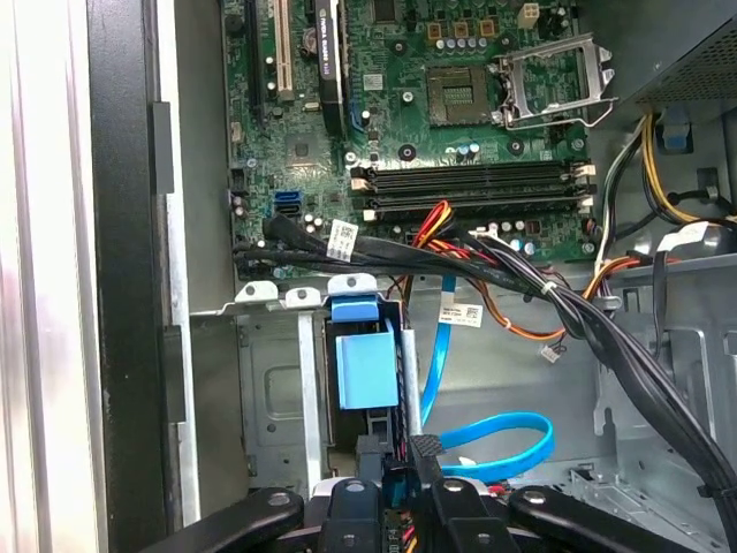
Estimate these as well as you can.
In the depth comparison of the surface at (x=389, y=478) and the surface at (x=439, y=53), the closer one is the surface at (x=389, y=478).
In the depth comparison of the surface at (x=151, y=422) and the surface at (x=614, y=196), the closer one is the surface at (x=151, y=422).
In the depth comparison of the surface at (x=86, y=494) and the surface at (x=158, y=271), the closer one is the surface at (x=158, y=271).
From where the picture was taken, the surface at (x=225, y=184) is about 29.3 centimeters away.
